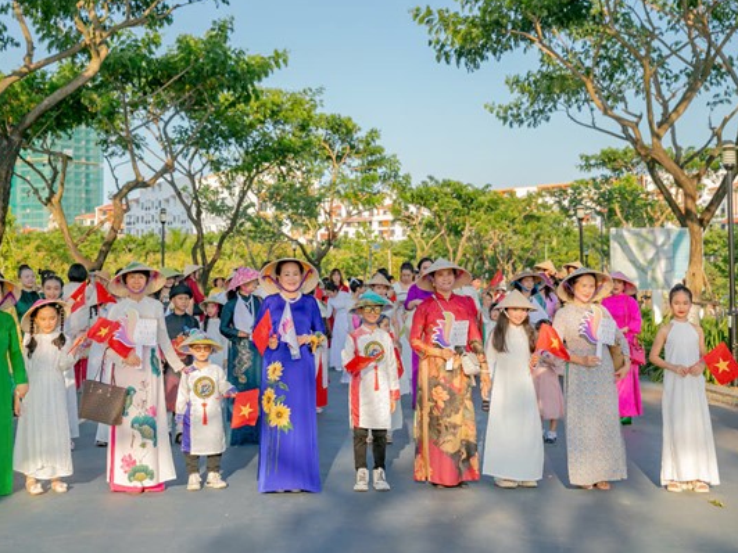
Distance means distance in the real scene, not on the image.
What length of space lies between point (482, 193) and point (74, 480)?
41.2 m

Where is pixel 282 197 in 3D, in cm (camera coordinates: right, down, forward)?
(-349, -318, 3652)

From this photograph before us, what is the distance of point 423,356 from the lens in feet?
25.5

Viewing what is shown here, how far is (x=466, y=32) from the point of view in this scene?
18.0 m

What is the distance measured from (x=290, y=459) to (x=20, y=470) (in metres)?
2.27

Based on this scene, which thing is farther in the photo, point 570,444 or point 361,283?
point 361,283

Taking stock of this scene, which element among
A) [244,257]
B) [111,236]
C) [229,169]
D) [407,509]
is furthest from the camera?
[244,257]

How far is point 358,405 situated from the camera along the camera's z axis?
767 cm

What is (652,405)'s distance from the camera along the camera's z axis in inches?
506

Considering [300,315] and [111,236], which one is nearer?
[300,315]

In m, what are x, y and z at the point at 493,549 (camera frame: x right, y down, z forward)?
(0.79, 1.74, 5.85)

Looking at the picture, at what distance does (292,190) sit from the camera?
36.6 m

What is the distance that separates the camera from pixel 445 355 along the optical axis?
24.9ft

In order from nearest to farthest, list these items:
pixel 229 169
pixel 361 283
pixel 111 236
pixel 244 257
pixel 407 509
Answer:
1. pixel 407 509
2. pixel 361 283
3. pixel 111 236
4. pixel 229 169
5. pixel 244 257

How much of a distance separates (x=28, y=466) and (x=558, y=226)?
55336 mm

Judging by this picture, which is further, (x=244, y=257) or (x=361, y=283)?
(x=244, y=257)

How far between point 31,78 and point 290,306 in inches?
632

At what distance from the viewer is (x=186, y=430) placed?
7.63 metres

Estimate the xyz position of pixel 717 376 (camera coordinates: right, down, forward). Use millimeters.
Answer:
(2808, 804, 7447)

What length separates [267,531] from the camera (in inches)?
246

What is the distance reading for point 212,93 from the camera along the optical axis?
908 inches

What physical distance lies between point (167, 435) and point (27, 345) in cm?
145

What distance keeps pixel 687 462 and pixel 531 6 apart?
11.7m
